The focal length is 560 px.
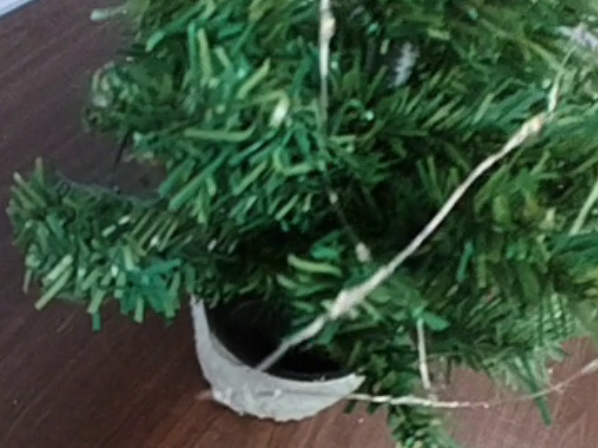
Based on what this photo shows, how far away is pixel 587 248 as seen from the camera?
5.09 inches

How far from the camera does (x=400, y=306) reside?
131mm

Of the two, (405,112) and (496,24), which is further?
(405,112)

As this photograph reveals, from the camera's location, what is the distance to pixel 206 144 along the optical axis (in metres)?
0.121

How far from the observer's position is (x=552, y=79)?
0.144 m

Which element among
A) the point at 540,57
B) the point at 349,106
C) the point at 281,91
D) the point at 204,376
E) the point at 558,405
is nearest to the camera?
the point at 281,91

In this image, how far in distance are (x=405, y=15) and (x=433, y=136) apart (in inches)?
1.51

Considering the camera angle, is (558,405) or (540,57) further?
(558,405)

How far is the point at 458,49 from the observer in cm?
14.6

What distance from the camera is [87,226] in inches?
6.23

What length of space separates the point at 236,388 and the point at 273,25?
184 mm

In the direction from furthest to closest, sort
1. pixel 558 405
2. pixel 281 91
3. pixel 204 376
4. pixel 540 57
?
pixel 558 405
pixel 204 376
pixel 540 57
pixel 281 91

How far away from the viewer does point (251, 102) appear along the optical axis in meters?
0.117

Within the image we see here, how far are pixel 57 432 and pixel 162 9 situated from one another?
0.758ft

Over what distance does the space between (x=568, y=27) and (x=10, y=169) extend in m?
0.362

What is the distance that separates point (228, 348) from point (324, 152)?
4.94 inches

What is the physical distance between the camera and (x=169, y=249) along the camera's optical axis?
0.163m

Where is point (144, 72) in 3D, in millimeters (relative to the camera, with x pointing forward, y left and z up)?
(125, 35, 36)

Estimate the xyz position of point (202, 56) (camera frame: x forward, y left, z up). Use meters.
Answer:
(0.115, 0.020, 0.036)

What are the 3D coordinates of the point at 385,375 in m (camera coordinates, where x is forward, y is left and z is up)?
(0.141, -0.023, -0.039)

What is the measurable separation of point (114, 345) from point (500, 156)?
0.788 feet

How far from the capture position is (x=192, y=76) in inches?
4.52

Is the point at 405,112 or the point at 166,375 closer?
the point at 405,112
